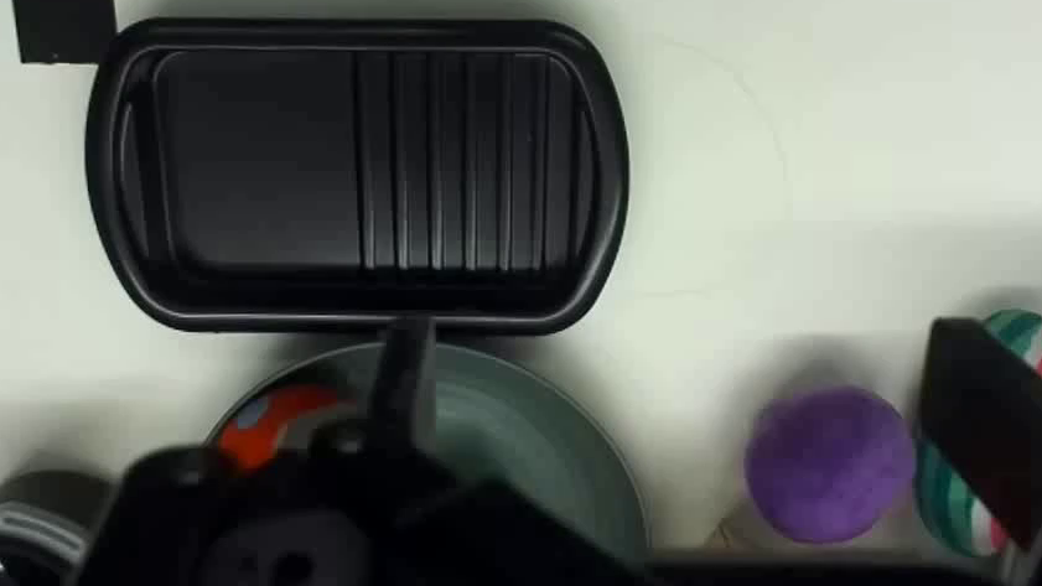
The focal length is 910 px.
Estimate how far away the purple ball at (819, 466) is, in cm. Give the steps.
True size ≈ 7.9 cm
Endpoints: (743, 474), (912, 457)
Apparent size = √((912 - 743)² + (474 - 457)²) = 170 px
Distance from the camera = focal length × true size / apparent size = 910 × 7.9 / 170 = 42.3 cm
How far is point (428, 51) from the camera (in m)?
0.44
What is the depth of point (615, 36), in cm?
44.0
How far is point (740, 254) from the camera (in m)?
0.47
